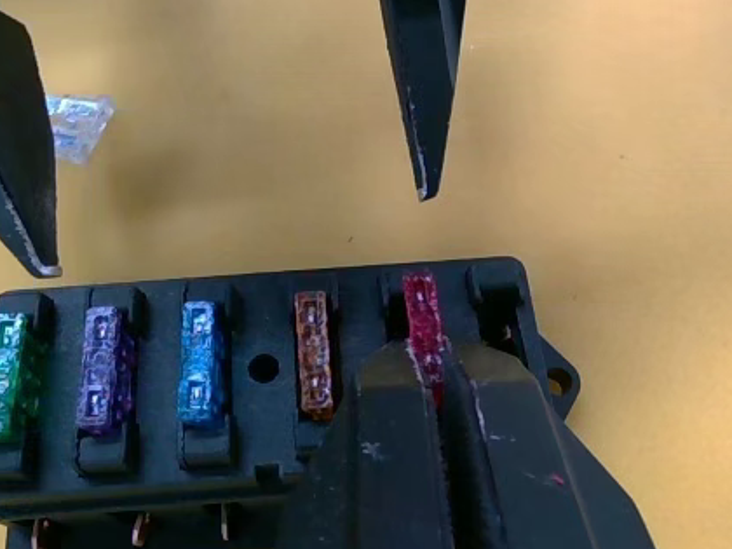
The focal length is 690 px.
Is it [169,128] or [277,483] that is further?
[169,128]

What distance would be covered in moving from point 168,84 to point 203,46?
14 millimetres

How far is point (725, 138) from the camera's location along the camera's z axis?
0.164 m

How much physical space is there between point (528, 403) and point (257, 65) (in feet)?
0.407

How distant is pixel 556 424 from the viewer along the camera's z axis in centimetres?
7.3

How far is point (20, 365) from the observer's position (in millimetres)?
110

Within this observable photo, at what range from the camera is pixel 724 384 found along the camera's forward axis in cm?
13.6

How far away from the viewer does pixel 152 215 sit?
15.1cm

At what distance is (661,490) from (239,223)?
101 mm

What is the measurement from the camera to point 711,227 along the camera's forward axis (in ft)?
0.502

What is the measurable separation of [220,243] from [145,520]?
0.060m

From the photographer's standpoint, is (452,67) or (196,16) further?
(196,16)

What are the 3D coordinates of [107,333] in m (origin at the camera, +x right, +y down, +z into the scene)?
(-0.043, 0.010, 0.114)

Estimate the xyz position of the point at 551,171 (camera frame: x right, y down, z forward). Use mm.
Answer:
(43, -23, 157)

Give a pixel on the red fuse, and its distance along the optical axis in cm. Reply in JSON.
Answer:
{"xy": [419, 332], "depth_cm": 10.4}

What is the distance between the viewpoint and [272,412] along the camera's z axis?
0.112 m

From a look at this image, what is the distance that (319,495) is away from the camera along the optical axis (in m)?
0.065
